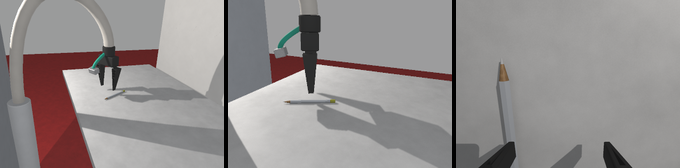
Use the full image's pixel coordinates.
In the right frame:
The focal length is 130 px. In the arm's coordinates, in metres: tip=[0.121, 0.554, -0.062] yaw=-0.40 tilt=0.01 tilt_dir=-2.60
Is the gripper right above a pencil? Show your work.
Pencil: pixel (507, 109)
Spot straight below the gripper: (561, 131)
Gap right in the picture ~ -0.050 m
Gap up in the picture ~ 0.030 m
Picture right, in the arm's axes = (cos(yaw), sin(yaw)) = (cos(-0.40), sin(-0.40)) = (0.921, -0.389)
Picture up, in the arm's axes = (-sin(yaw), cos(yaw)) = (0.389, 0.921)
Move = gap right * picture right + gap up * picture up = -0.050 * (0.921, -0.389) + 0.030 * (0.389, 0.921) = (-0.034, 0.047) m
New position = tip + move = (0.121, 0.554) + (-0.034, 0.047) = (0.087, 0.601) m
Length of the move = sqrt((-0.034)**2 + 0.047**2) = 0.058 m
Lined up (within 0.02 m)? 0.058 >= 0.02, so no
